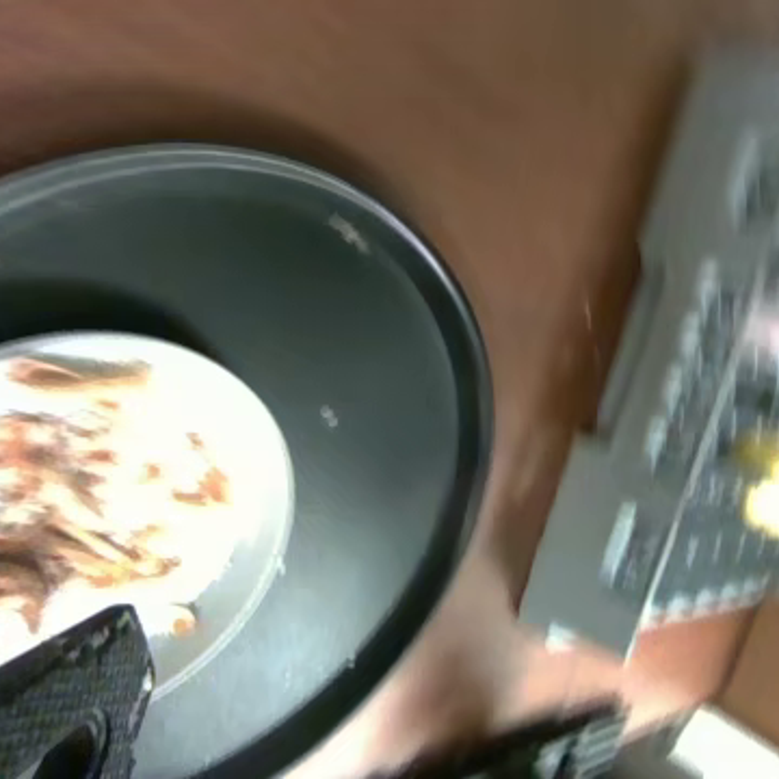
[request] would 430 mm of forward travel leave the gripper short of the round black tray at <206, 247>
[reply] no
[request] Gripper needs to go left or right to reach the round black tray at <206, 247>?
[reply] The lateral correction needed for the round black tray at <206, 247> is to the left.
